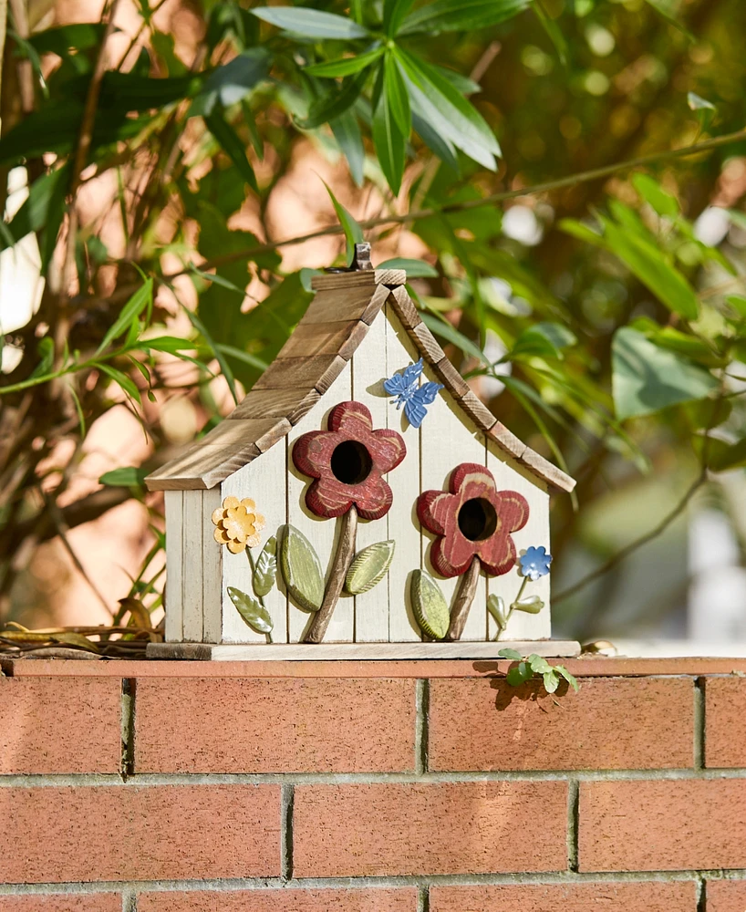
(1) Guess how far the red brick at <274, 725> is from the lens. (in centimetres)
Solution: Estimated at 112.5 centimetres.
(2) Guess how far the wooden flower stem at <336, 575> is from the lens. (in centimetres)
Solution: Estimated at 112.4 centimetres.
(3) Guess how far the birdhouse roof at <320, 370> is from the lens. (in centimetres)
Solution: Estimated at 114.1 centimetres.
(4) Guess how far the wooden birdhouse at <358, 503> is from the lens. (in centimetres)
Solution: Estimated at 113.1 centimetres.
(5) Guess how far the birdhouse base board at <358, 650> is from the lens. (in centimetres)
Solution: Estimated at 112.8 centimetres.
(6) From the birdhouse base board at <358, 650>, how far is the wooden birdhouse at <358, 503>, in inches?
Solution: Roughly 3.8 inches.
